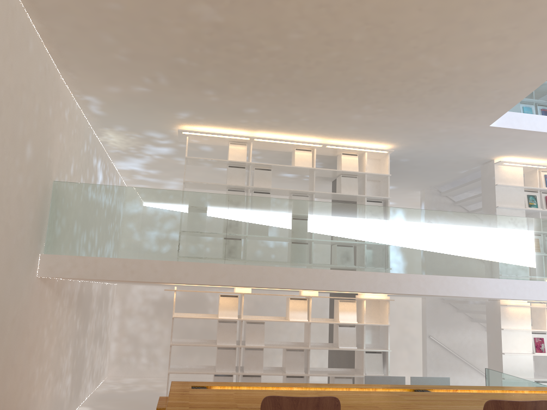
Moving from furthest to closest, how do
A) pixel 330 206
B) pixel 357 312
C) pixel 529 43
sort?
pixel 357 312
pixel 330 206
pixel 529 43

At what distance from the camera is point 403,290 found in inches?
210

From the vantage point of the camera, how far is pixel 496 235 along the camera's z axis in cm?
576

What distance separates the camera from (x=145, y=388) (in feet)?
28.4

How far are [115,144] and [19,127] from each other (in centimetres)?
338

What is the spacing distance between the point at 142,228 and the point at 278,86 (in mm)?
2070

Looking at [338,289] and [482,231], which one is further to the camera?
[482,231]

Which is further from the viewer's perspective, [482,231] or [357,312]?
[357,312]

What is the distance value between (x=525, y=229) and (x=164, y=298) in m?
6.96

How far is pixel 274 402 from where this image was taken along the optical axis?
227 cm

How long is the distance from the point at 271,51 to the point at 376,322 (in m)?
4.10

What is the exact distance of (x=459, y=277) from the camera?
5.47 metres

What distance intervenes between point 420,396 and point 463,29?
296cm

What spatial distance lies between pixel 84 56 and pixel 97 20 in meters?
0.66

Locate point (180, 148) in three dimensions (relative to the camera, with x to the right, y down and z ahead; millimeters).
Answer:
(-1419, -867, 7357)

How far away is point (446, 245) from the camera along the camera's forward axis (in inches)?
222

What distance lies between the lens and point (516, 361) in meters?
6.69

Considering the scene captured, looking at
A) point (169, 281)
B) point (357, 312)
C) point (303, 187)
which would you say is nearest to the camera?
point (169, 281)

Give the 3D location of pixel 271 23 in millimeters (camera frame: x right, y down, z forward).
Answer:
(-18, -1532, 4060)

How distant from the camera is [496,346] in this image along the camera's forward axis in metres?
6.82

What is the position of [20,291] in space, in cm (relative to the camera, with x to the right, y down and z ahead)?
(-225, 77, 429)

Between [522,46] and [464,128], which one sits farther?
[464,128]

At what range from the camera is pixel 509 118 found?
19.5 ft
